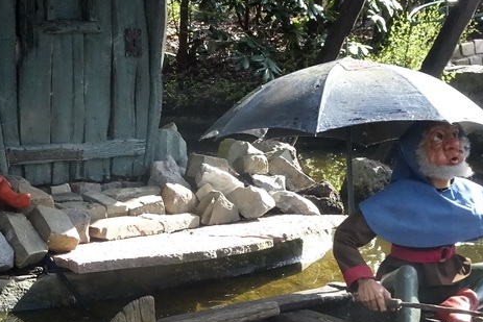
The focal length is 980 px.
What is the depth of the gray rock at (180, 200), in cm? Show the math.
Edges: (161, 198), (196, 198)
Real size ≈ 23.8 cm
Size in the image = 196 - 161 = 35 px
Depth = focal length × real size / size in the image = 980 × 23.8 / 35 = 666.4 cm
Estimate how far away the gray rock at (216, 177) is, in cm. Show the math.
Edges: (197, 171), (242, 187)
Real size ≈ 35.1 cm
Size in the image = √((242 - 197)² + (187 - 171)²) = 48 px
Depth = focal length × real size / size in the image = 980 × 35.1 / 48 = 716.6 cm
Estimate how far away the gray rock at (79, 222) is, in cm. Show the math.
Edges: (63, 202), (88, 242)
Real size ≈ 30.0 cm
Size in the image = √((88 - 63)² + (242 - 202)²) = 47 px
Depth = focal length × real size / size in the image = 980 × 30.0 / 47 = 625.5 cm
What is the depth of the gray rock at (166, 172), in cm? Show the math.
Edges: (147, 181), (187, 182)
Real size ≈ 28.4 cm
Size in the image = √((187 - 147)² + (182 - 181)²) = 40 px
Depth = focal length × real size / size in the image = 980 × 28.4 / 40 = 695.8 cm
